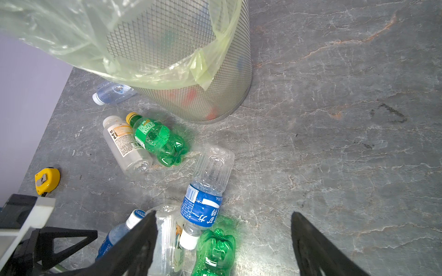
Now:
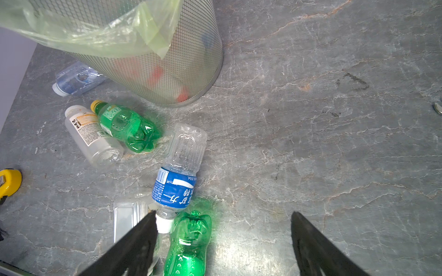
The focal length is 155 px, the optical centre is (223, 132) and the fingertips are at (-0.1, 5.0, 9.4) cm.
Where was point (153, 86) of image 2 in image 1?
[186, 106]
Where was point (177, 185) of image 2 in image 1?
[206, 205]
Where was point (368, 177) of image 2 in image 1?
[403, 217]
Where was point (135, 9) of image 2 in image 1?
[193, 55]
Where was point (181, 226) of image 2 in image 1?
[207, 245]
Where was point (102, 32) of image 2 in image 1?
[161, 73]
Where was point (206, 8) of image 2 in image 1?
[245, 40]
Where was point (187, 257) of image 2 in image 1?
[210, 275]
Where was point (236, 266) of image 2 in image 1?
out of view
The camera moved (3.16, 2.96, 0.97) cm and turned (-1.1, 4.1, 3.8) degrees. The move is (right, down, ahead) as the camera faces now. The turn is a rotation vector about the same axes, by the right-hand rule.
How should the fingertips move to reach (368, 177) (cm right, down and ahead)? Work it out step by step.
In image 1: (403, 217)
Lens distortion: small, but non-square pixels can throw off triangulation
Depth ≈ 23.5 cm
Right of the camera ≈ 22.0 cm
Down from the camera ≈ 6.4 cm
From the fingertips = (right, down, depth) - fingertips = (22.0, 6.4, 23.5) - (-0.1, 5.0, 9.4) = (22.1, 1.4, 14.1) cm
Between the fingers? no
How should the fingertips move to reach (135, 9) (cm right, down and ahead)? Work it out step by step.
In image 1: (193, 55)
Lens distortion: small
Corrected for the turn = (193, 55) rotated by (1.1, -4.1, -3.8) degrees = (176, 52)
Disparity in y = 52 - 9 = 43 px
Pixels from centre = 52 - 132 = -80 px
Depth = (focal length × move down - pixels from centre × move ahead) / disparity = (155 × 2.96 - (-80) × 0.97) / 43 = (458.8 - (-77.6)) / 43 = 536.4 / 43 = 12.5 cm
Right of the camera ≈ -7.1 cm
Down from the camera ≈ -9.4 cm
From the fingertips = (right, down, depth) - fingertips = (-7.1, -9.4, 12.5) - (-0.1, 5.0, 9.4) = (-7.0, -14.4, 3.1) cm
Between the fingers? no
